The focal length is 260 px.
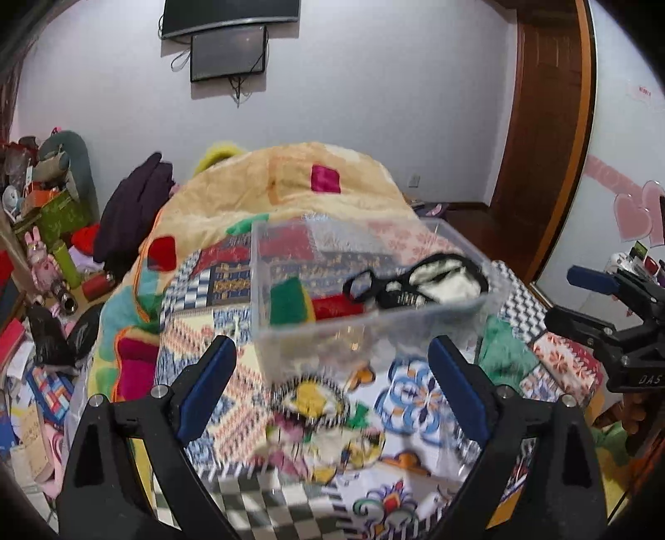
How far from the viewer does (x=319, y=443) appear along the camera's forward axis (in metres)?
0.143

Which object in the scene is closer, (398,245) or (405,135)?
(398,245)

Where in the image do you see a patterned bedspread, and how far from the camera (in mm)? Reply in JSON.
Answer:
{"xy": [411, 398], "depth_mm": 196}

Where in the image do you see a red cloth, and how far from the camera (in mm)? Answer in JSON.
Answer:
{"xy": [334, 307], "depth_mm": 242}

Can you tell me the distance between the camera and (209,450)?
140mm

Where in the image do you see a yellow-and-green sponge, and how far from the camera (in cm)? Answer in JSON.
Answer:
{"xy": [288, 305], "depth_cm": 22.0}

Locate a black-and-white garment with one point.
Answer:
(420, 283)

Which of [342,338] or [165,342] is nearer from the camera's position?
[342,338]

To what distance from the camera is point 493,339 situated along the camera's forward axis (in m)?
0.201

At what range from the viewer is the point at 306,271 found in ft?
1.081

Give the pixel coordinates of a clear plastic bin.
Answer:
[366,320]

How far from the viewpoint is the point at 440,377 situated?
0.091 meters

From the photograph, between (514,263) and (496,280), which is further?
(514,263)

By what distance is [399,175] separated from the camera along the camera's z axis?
5.509 ft

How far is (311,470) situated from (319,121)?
153.7cm

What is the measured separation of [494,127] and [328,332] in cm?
232.6

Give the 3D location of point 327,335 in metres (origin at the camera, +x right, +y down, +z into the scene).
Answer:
(-0.004, 0.045, 0.168)

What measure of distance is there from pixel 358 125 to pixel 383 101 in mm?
232

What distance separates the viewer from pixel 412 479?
0.134 m

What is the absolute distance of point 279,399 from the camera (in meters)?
0.177

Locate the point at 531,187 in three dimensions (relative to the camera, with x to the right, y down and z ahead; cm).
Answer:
(154.4, -63.4, 147.5)

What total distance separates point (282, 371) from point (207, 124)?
1436 millimetres
